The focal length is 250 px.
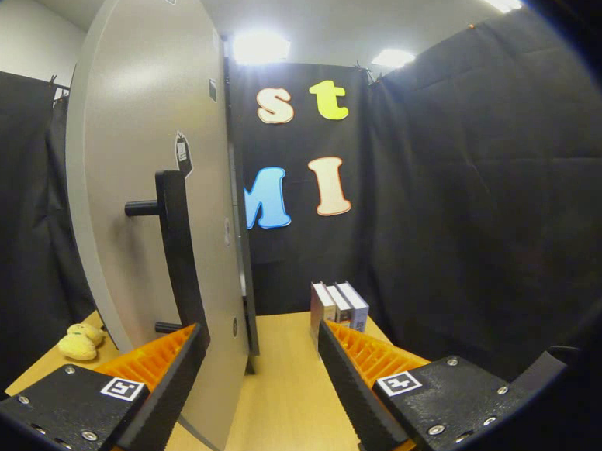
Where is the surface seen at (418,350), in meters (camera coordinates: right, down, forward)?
(0.542, 0.626, 0.909)

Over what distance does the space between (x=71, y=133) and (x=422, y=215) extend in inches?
41.58

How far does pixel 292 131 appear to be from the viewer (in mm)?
1073

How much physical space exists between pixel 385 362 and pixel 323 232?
1050mm

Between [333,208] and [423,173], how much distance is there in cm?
43.4

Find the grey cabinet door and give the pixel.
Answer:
[146, 162]

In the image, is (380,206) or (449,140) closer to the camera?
(449,140)

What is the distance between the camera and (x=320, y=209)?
1.13 meters

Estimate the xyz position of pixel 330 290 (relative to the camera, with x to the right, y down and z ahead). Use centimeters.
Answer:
(8.0, 19.4, 64.9)

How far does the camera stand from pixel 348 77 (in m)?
1.09

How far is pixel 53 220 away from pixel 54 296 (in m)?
0.42

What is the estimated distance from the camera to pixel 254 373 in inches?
22.83

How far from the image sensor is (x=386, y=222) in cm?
111.1

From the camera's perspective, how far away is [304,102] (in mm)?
1064

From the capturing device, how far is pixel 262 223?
1101mm

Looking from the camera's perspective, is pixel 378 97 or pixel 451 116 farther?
pixel 378 97

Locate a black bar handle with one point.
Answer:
[174,239]

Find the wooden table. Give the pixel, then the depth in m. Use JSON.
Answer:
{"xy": [286, 395], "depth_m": 0.493}

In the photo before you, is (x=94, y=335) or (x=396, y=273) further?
(x=396, y=273)

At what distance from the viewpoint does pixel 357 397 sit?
0.08 m
